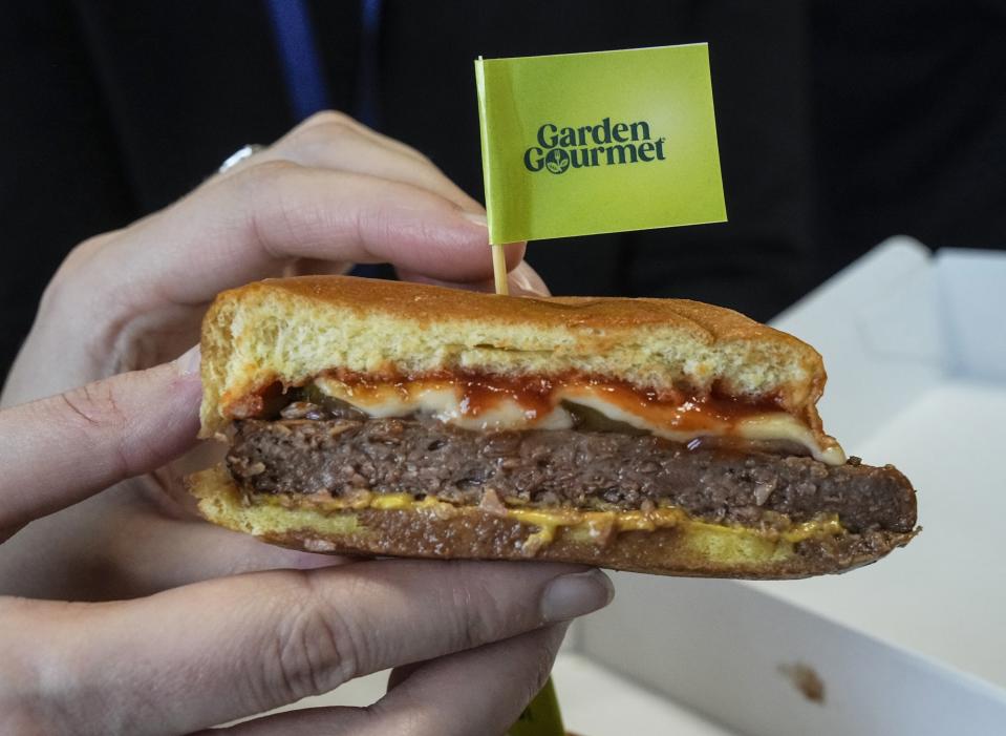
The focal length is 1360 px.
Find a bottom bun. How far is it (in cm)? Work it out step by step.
Pixel: (533, 539)
Endpoints: (202, 512), (900, 544)
Apparent size = √((900 − 202)² + (544 − 512)²) = 699 px
Physical size ≈ 10.3 cm
Depth = focal length × physical size ÷ apparent size = 1360 × 10.3 ÷ 699 = 20.0 cm
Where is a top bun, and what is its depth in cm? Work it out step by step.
Pixel: (491, 339)
Endpoints: (206, 331), (818, 356)
Apparent size = √((818 − 206)² + (356 − 331)²) = 613 px
Physical size ≈ 9.1 cm
Depth = focal length × physical size ÷ apparent size = 1360 × 9.1 ÷ 613 = 20.2 cm
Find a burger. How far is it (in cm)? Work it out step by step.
Pixel: (529, 434)
Endpoints: (204, 386), (906, 481)
Apparent size = √((906 − 204)² + (481 − 386)²) = 708 px
Physical size ≈ 10.6 cm
Depth = focal length × physical size ÷ apparent size = 1360 × 10.6 ÷ 708 = 20.4 cm
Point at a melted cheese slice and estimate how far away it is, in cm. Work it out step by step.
Pixel: (558, 418)
Endpoints: (315, 384), (839, 447)
Apparent size = √((839 − 315)² + (447 − 384)²) = 528 px
Physical size ≈ 7.9 cm
Depth = focal length × physical size ÷ apparent size = 1360 × 7.9 ÷ 528 = 20.3 cm
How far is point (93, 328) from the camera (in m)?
0.25
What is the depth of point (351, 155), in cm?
27.1
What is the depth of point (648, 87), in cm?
20.7
